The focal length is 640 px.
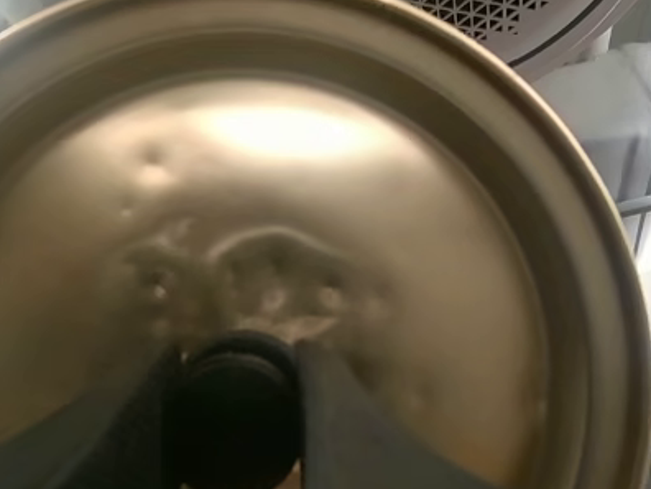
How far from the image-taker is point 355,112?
14.8 cm

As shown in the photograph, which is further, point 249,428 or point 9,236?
point 9,236

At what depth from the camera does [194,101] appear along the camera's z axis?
146mm

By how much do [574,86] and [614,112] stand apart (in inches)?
4.81

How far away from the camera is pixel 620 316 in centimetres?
14.2

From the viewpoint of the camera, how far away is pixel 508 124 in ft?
0.464

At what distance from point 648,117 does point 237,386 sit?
68.84 inches

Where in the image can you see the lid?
(275, 186)

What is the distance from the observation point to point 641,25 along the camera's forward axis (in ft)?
5.495

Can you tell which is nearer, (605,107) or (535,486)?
(535,486)

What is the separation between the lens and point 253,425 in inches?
4.69

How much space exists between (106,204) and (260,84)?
45 mm

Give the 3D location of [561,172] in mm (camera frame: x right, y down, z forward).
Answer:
(52, -16, 141)

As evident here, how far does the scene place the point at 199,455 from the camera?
12.0 cm

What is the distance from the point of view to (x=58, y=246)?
14.6cm

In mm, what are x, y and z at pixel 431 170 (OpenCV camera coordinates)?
(25, -17, 148)

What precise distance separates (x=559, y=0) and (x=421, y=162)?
111.4 cm

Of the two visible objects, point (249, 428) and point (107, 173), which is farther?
point (107, 173)
